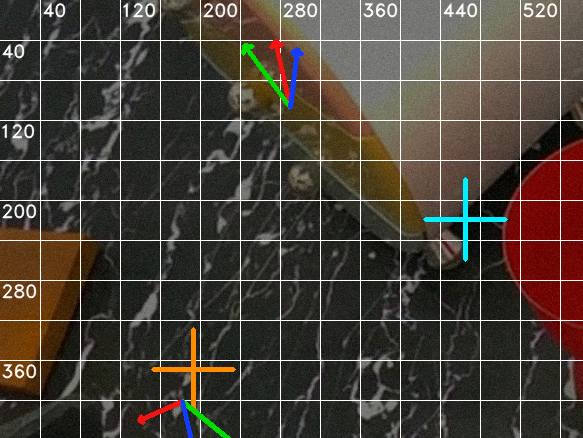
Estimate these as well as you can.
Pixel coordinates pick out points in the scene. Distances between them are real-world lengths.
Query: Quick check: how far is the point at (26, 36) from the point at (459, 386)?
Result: Somewhere around 0.557 meters.
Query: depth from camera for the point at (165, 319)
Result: Its depth is about 0.582 meters.
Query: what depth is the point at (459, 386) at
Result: Somewhere near 0.463 meters.
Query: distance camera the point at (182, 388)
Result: 0.546 meters, roughly.
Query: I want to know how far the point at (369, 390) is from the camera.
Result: About 0.487 meters.
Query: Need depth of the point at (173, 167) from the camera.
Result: It's about 0.652 meters away.
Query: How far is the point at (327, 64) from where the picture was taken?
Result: 0.336 meters, roughly.
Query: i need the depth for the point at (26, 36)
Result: That's 0.820 meters.
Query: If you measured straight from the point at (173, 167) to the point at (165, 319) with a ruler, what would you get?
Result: They're about 0.128 meters apart.
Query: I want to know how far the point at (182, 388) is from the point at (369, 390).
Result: It comes to 0.132 meters.
